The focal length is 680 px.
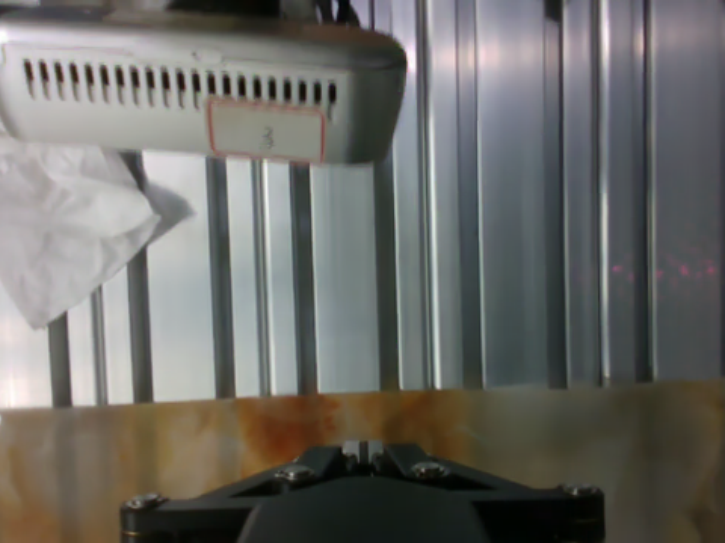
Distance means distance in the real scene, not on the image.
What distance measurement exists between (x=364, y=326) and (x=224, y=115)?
7.87 inches

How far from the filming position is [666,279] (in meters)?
0.318

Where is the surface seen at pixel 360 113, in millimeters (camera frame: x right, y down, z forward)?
(0, -32, 139)

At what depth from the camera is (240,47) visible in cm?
13.3

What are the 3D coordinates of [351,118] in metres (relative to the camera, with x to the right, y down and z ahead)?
(-0.002, -0.031, 0.139)

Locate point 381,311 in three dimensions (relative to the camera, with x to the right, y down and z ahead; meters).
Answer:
(0.009, 0.019, 0.327)

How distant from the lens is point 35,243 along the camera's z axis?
33.0 cm

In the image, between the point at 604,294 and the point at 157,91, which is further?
the point at 604,294

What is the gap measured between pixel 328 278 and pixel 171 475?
0.403 feet

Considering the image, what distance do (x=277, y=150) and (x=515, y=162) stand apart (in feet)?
0.656

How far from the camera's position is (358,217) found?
325 mm

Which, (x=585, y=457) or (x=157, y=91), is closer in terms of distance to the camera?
(x=157, y=91)

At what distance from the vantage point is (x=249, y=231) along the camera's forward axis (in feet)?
1.076

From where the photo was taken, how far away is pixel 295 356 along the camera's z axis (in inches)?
13.01

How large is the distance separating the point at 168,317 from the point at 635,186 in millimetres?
230

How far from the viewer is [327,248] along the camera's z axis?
0.327 m

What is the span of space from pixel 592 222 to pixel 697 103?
0.072 meters

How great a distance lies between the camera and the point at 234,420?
0.331 m

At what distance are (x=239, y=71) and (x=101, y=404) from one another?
249mm

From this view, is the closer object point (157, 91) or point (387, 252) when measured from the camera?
point (157, 91)

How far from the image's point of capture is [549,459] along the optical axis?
324 millimetres
